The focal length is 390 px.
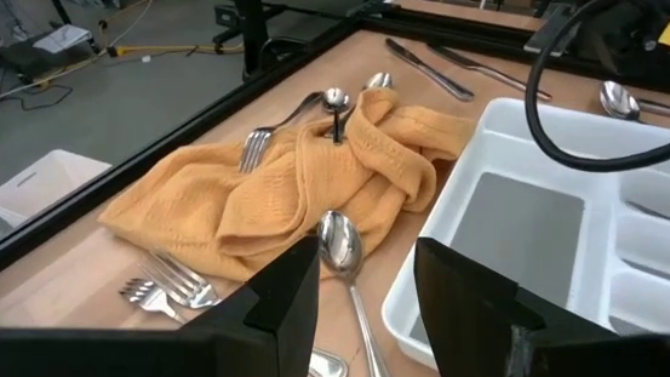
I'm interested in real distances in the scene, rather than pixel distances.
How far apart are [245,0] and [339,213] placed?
7.938ft

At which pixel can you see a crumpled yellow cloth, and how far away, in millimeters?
(295, 187), 356 millimeters

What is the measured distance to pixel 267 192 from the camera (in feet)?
1.185

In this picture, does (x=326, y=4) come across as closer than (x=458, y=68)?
No

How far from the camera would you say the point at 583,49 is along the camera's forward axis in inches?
22.43

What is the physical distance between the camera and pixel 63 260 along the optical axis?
37.0cm

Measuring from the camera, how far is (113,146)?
2.304m

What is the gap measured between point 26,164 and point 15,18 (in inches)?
75.01

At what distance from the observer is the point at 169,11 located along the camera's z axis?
4.114 meters

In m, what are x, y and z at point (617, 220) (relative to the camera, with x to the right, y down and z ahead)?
(0.216, 0.024, 0.305)

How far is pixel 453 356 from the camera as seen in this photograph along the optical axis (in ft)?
0.269

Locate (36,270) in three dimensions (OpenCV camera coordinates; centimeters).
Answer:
(-28.6, 7.9, 36.3)

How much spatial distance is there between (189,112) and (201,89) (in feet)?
1.017

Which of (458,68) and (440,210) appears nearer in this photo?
(440,210)

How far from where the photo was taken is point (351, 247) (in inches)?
13.35

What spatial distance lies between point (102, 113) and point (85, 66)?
96.6 cm

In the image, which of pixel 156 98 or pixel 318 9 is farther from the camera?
pixel 318 9

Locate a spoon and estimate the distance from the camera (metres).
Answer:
(342, 241), 0.341 metres

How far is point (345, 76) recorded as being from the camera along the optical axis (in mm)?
605
